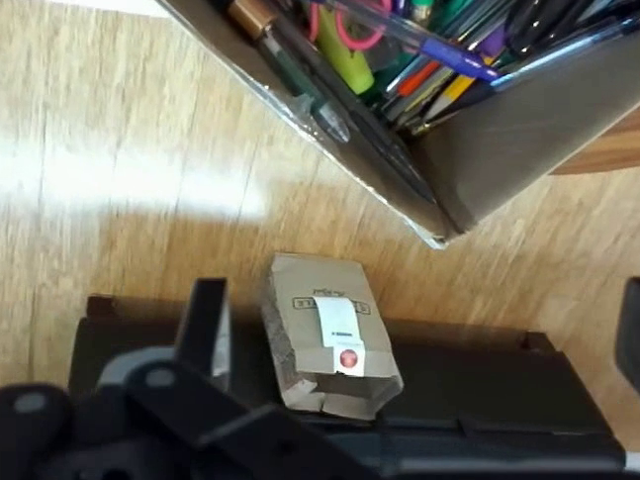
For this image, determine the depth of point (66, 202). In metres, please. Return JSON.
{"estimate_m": 1.501}
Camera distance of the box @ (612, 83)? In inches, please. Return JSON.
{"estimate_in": 12.4}
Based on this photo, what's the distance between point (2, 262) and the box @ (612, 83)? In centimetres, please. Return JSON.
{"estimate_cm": 149.9}
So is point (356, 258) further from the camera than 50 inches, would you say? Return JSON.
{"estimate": true}
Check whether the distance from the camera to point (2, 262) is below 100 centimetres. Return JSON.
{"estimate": false}
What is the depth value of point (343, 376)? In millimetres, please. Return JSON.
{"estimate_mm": 1452}
